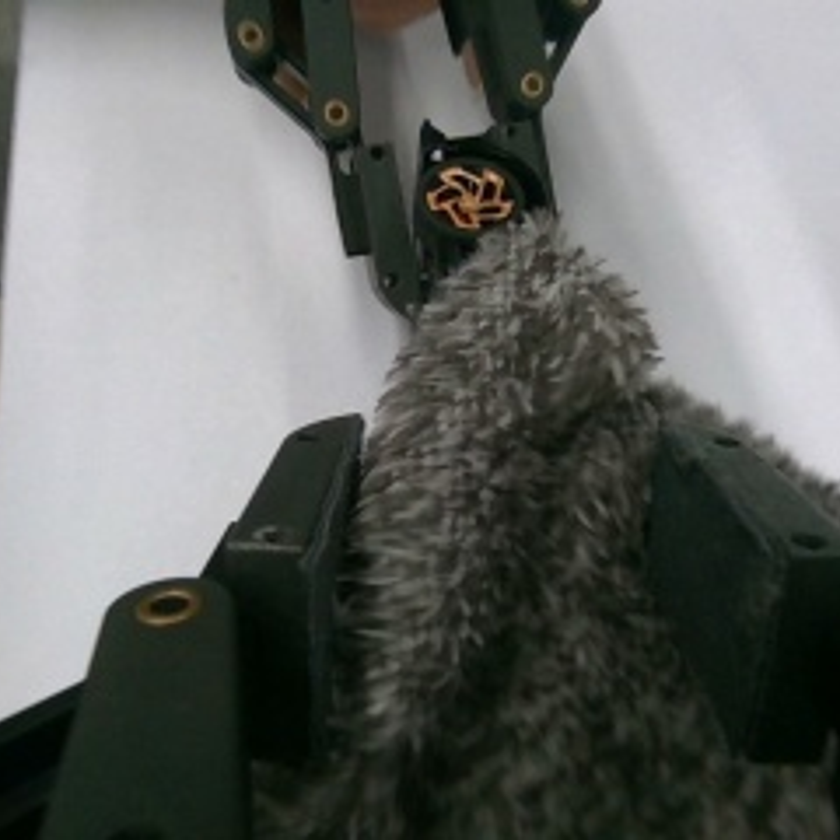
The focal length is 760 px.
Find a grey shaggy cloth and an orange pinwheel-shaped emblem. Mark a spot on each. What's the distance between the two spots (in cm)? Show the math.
Grey shaggy cloth: pixel (530, 726), depth ≈ 8.4 cm
Orange pinwheel-shaped emblem: pixel (467, 201), depth ≈ 15.5 cm
Gap across the image ≈ 7.8 cm
Depth gap = 15.5 − 8.4 = 7.1 cm
Total distance = √(gap across the image² + depth gap²) = √(7.8² + 7.1²) = 10.5 cm
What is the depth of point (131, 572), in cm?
18.4
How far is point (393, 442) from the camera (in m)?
0.09
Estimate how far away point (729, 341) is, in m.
0.21
